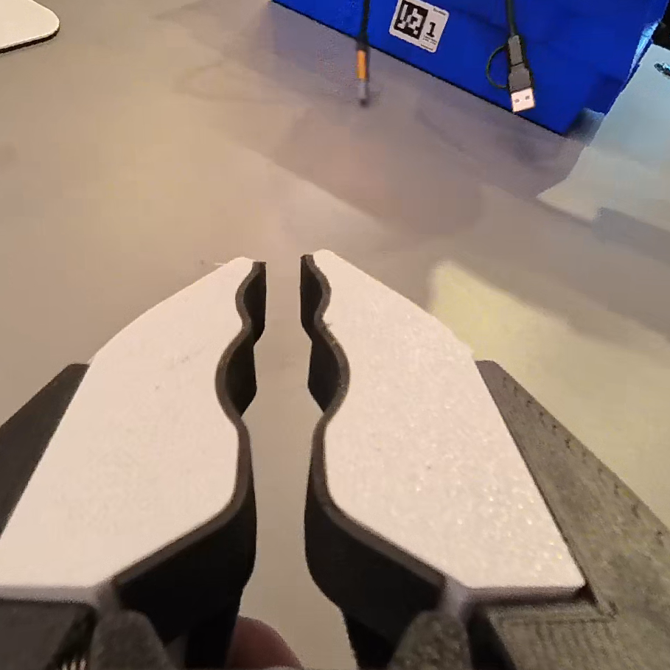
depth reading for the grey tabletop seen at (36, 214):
25 centimetres
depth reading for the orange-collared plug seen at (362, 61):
40 centimetres
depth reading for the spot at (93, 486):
7 centimetres
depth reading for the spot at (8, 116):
29 centimetres
